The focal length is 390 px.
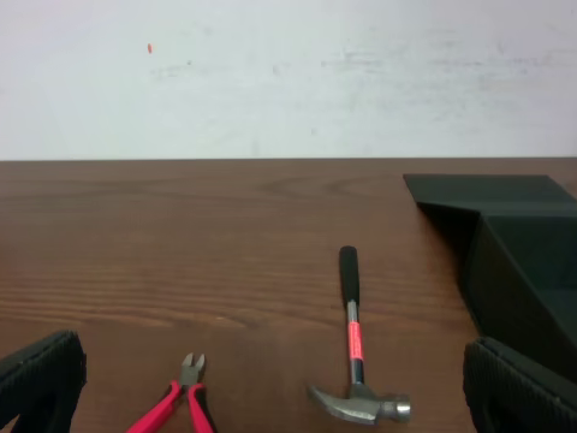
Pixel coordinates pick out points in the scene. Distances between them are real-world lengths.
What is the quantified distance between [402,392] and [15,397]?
0.251 meters

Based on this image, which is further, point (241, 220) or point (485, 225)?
point (241, 220)

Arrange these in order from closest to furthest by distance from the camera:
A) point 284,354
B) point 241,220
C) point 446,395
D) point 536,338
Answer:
1. point 536,338
2. point 446,395
3. point 284,354
4. point 241,220

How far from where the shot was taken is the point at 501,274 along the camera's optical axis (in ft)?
0.934

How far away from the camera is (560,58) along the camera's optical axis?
0.514m

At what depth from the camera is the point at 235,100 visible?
0.560 metres

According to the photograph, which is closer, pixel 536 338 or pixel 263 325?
pixel 536 338

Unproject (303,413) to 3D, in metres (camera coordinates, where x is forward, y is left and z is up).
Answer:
(0.255, -0.010, -0.129)

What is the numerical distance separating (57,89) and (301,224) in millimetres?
421

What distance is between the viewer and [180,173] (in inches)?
22.71

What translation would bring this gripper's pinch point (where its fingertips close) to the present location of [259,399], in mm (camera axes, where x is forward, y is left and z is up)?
(168, 16, -91)

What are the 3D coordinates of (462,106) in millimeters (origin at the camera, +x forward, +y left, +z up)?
(551, -242, 154)

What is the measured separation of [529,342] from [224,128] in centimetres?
46.8

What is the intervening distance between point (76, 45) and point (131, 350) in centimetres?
44.6

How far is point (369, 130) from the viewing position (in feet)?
1.887

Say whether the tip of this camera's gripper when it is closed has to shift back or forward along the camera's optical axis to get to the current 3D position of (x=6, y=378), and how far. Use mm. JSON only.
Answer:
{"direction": "back", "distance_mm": 27}

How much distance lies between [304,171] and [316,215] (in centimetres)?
12.3

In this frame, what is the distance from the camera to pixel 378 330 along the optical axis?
0.315 meters

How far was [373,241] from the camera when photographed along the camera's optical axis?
421mm

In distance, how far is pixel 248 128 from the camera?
1.908 feet

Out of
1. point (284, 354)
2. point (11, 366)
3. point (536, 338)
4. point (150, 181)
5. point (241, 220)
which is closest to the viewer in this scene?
point (11, 366)

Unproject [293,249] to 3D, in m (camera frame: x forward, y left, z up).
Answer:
(0.409, -0.005, -0.035)

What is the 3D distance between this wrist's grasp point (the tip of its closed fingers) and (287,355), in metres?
0.212

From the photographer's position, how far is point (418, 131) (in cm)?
57.3

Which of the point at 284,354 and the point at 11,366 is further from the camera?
the point at 284,354

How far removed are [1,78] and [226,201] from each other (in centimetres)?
39.3

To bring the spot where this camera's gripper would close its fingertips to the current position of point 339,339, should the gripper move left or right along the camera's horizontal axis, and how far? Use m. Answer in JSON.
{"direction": "right", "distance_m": 0.044}
